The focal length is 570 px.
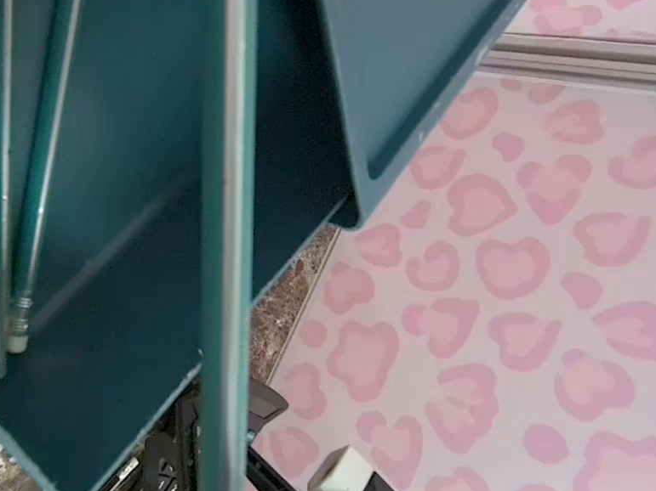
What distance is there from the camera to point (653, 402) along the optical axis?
0.585 meters

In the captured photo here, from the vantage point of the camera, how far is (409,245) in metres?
0.717

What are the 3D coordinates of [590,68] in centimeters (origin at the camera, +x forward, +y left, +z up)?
(68.8, -27.6, 18.1)

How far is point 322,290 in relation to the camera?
2.416ft

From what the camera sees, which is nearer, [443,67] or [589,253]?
[443,67]

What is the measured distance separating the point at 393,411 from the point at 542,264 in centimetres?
21.6

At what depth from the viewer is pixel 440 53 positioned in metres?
0.201

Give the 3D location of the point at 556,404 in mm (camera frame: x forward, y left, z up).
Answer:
(610, -213, -145)

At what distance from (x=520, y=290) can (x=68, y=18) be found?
1.914 feet

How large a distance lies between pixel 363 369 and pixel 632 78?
40.7 cm

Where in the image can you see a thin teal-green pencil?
[228,87]

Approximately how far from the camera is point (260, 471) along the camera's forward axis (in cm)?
28.3

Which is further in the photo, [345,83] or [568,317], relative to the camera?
[568,317]

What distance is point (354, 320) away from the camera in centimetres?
71.0

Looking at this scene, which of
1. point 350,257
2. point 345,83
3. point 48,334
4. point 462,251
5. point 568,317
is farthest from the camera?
point 350,257

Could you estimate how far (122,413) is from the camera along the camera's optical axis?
14.7 centimetres

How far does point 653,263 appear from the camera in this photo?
2.049 feet

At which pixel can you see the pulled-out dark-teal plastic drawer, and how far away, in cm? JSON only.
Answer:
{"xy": [111, 413], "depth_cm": 14.7}

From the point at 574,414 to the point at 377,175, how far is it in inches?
19.90
